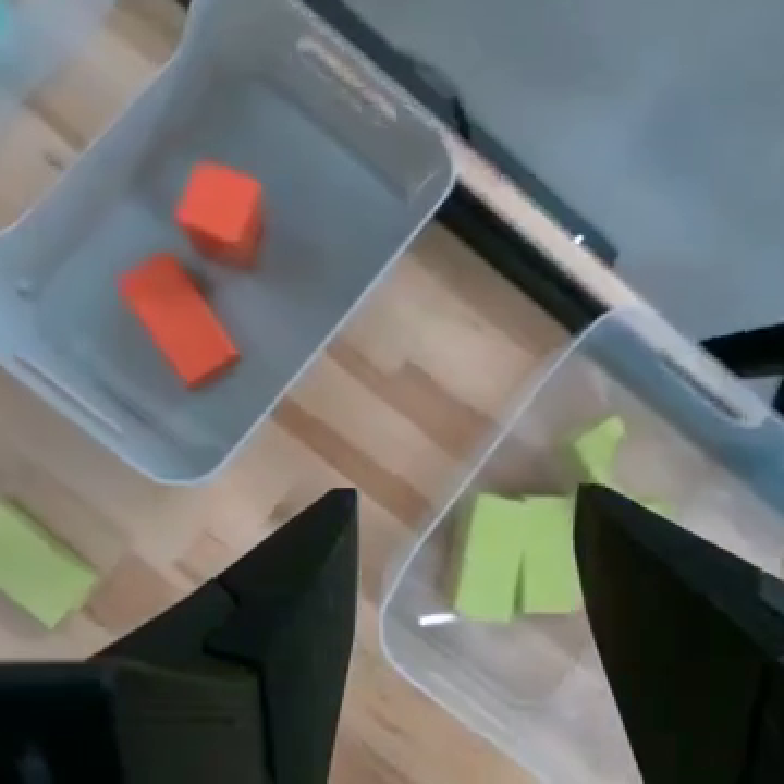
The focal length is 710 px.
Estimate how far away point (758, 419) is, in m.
0.357
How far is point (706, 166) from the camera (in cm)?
139.9
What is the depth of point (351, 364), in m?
0.387
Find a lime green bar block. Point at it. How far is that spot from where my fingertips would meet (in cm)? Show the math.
Where the fingertips would meet: at (479, 513), depth ≈ 10.9 cm
Lime green bar block: at (7, 547), depth ≈ 34.0 cm
Ahead = object depth - fingertip depth = 34.0 - 10.9 = 23.1 cm
Right of the fingertips ≈ -20.6 cm
Down from the fingertips ≈ 5.6 cm
Straight-line distance = sqrt(ahead^2 + right^2 + down^2) = sqrt(23.1^2 + (-20.6)^2 + 5.6^2) = 31.5 cm
